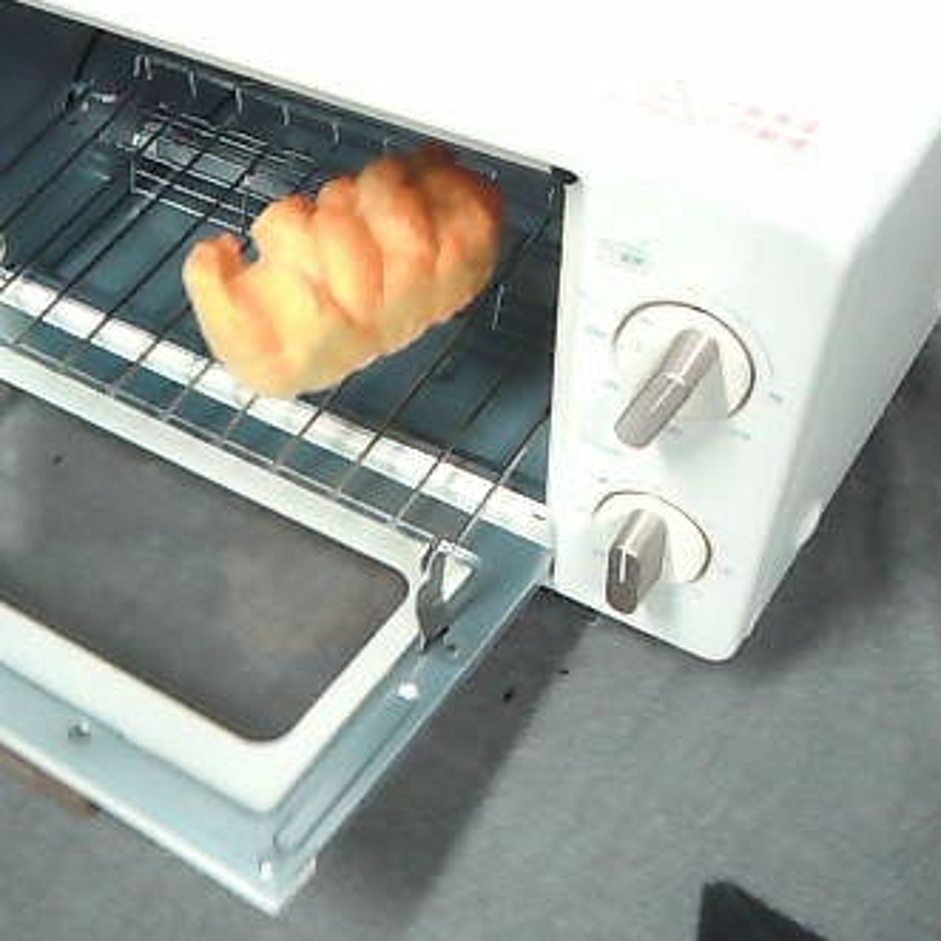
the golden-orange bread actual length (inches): 3.9
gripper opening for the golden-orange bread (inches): 1.9
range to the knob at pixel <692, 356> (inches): 12.2
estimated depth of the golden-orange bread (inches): 14.7
